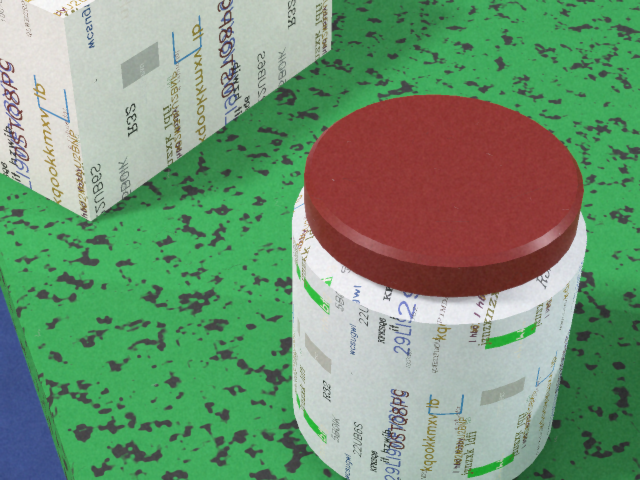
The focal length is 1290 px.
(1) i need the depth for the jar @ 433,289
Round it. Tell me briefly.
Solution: Estimated at 35 cm.
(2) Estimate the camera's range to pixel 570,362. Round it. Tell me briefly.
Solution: Somewhere near 46 cm.
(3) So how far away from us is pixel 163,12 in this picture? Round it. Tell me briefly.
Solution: Depth: 50 cm.
